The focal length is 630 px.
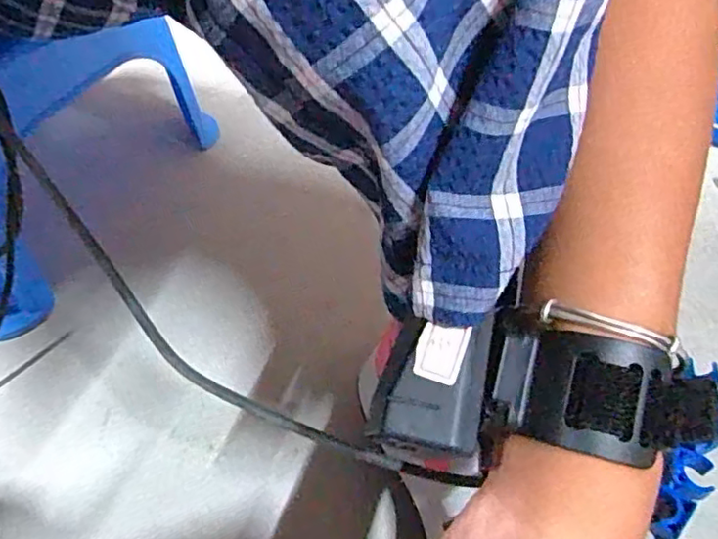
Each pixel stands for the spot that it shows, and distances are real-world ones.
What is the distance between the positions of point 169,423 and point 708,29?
0.376 metres

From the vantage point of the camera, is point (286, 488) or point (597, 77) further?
point (286, 488)

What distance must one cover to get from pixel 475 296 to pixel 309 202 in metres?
0.400

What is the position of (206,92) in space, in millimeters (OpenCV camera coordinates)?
(-154, -181, 654)

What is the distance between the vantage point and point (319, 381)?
444 millimetres

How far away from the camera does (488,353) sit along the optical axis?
0.203 meters

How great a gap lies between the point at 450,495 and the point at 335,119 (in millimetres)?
207

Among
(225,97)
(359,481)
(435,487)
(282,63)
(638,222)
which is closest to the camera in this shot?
(282,63)

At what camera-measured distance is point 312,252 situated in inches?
21.05

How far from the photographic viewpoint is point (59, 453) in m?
0.418

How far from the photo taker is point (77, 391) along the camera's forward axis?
45.2 cm

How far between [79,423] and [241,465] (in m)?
0.118

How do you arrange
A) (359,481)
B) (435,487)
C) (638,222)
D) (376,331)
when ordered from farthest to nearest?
(376,331), (359,481), (435,487), (638,222)

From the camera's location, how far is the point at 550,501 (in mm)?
184

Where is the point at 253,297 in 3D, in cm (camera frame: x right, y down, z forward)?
(-8.3, 2.3, 50.7)

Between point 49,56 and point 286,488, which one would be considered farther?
point 49,56

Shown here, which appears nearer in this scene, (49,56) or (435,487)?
(435,487)

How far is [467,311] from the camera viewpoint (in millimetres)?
197

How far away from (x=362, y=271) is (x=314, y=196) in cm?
11.2

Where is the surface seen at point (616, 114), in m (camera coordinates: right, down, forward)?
(0.086, -0.051, 0.204)

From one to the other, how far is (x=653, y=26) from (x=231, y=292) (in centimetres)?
37.7

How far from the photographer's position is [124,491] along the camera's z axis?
0.398 m

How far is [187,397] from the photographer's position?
43.8cm
